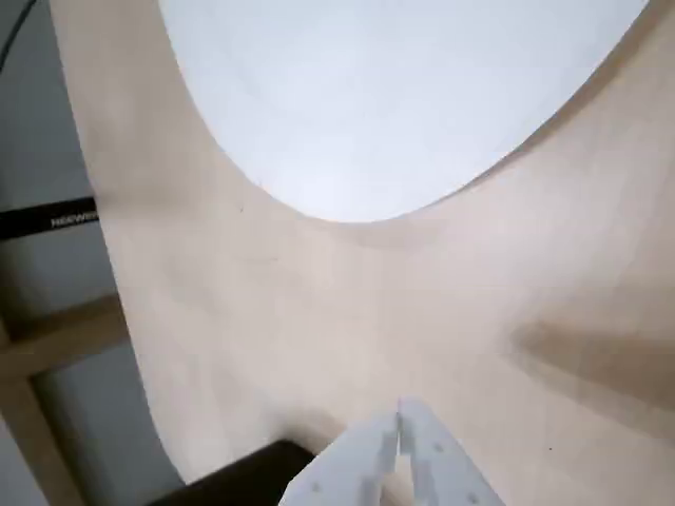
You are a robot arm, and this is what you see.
Say which is nearer to the lens: point <71, 367> or point <254, 487>.
Point <254, 487>

Tell me how far into the scene point <62, 375> sits, measured from the camera.
0.667 metres

Quick check: how far is point <254, 487> from point <62, 375>?
0.639 metres

